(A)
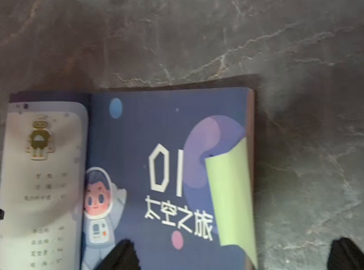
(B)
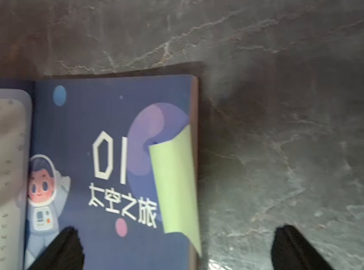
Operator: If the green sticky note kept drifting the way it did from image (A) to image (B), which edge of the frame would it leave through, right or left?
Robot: Left.
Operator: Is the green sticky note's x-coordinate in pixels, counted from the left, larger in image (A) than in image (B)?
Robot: Yes.
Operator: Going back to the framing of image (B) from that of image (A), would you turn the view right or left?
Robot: Right.
